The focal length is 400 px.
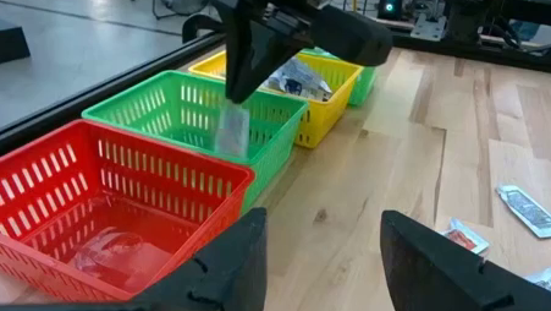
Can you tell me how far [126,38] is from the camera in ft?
10.50

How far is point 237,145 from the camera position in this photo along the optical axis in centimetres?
35.0

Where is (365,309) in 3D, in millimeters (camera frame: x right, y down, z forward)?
(58, 99, 252)

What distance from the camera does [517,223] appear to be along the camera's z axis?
1.063 feet

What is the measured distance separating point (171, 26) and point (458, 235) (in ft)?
11.63

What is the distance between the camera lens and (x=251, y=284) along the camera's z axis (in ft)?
0.26

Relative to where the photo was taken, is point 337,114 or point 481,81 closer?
point 337,114

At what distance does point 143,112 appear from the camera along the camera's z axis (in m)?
0.39

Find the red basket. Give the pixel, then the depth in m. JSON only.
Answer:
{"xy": [81, 202], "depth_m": 0.322}

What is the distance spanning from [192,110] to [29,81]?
254.6cm

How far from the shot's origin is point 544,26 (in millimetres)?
996

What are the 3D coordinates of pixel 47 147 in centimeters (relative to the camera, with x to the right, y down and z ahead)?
(-16.8, -0.6, 29.6)

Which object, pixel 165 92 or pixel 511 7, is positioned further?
pixel 511 7

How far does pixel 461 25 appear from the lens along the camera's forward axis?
0.71m

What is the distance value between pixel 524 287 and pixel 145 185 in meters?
0.29

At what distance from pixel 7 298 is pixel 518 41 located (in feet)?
2.73

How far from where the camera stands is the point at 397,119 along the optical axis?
476 millimetres

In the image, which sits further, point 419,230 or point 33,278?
point 33,278
